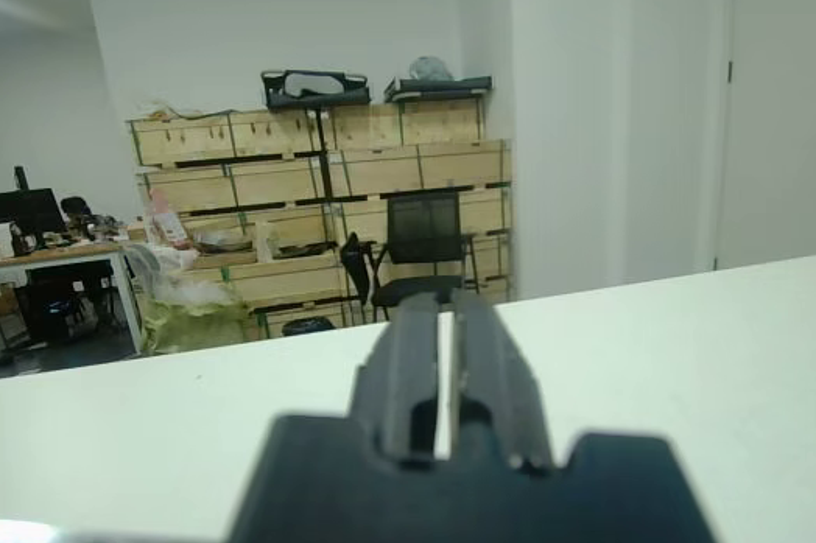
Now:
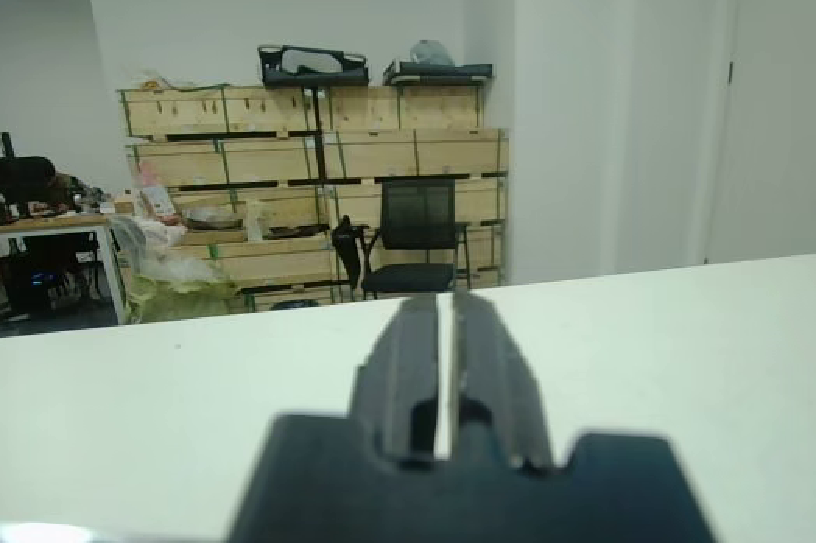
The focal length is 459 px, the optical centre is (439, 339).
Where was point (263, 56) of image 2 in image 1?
[267, 81]
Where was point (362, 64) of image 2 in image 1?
[363, 84]
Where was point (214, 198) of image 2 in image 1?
[224, 221]
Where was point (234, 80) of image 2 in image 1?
[239, 105]
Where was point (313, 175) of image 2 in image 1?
[320, 194]
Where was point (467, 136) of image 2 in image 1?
[470, 148]
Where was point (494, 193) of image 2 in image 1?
[499, 203]
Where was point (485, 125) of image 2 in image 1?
[486, 137]
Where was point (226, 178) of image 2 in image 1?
[235, 201]
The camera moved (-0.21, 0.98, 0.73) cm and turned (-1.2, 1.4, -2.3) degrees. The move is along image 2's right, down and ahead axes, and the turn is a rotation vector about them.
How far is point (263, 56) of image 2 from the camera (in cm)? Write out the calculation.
Same point in image 1: (267, 81)
Lens distortion: small
Corrected for the turn = (267, 81) rotated by (1.2, -1.4, 2.3) degrees = (263, 59)
Shift in y = 59 - 56 = 3 px, too small to triangulate
Depth ≈ 262.4 cm
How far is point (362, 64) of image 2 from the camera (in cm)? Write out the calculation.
Same point in image 1: (363, 84)
Lens distortion: small
Corrected for the turn = (363, 84) rotated by (1.2, -1.4, 2.3) degrees = (361, 67)
Shift in y = 67 - 64 = 3 px, too small to triangulate
Depth ≈ 269.5 cm
